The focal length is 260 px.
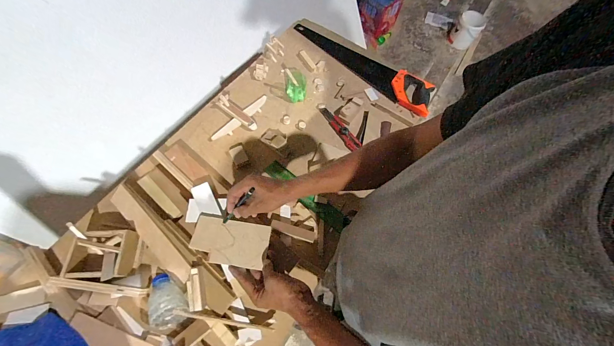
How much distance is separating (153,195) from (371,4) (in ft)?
6.463

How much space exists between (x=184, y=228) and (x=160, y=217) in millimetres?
57

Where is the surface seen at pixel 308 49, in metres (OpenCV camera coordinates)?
(0.006, -0.405, 0.863)

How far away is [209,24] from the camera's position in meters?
1.146

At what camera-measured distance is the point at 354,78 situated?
2.708ft

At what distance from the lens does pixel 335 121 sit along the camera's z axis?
0.747m

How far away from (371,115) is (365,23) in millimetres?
1510

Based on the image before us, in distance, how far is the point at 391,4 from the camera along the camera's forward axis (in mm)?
1900

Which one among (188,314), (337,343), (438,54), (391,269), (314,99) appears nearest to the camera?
(391,269)

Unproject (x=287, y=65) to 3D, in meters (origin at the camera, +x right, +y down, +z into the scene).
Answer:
(-0.064, -0.344, 0.841)

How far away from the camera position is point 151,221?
1.895 feet

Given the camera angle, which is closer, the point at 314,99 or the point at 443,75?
the point at 314,99

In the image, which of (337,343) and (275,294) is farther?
(275,294)

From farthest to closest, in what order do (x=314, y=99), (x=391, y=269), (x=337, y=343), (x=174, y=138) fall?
1. (x=314, y=99)
2. (x=174, y=138)
3. (x=337, y=343)
4. (x=391, y=269)

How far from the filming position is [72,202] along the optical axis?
89.3 cm

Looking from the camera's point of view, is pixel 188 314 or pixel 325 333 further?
pixel 188 314

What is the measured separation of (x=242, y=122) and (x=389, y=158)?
443mm

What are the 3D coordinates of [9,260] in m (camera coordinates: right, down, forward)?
(-0.898, 0.263, 0.795)

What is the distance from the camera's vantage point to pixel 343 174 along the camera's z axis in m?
0.466

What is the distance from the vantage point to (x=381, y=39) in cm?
201.6

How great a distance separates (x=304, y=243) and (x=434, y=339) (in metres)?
0.403

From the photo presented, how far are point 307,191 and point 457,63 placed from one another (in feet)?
6.787

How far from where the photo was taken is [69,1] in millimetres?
823
